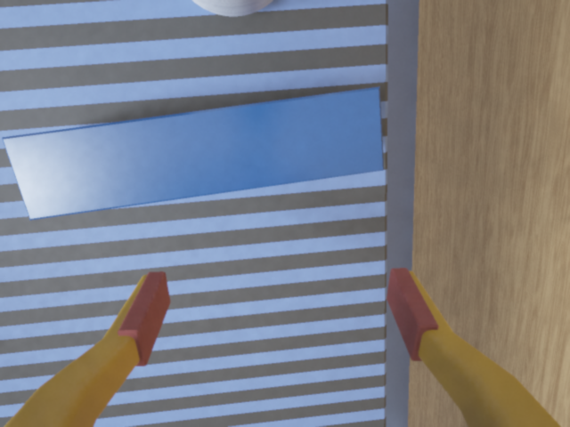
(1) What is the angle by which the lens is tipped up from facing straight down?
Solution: 17°.
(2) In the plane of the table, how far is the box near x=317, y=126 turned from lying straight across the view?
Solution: 7°.
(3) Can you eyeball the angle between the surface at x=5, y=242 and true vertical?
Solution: 90°.
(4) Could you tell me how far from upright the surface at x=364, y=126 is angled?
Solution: 90°.
